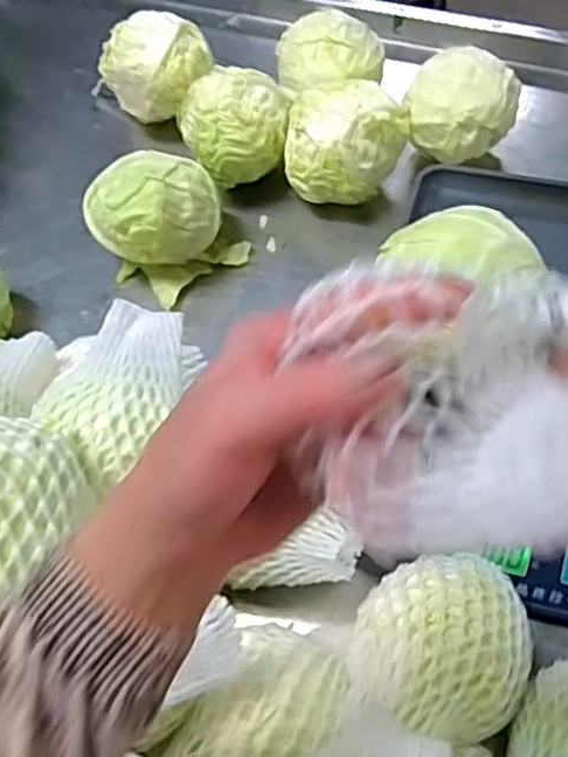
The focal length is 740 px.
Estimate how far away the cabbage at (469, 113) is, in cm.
78.3
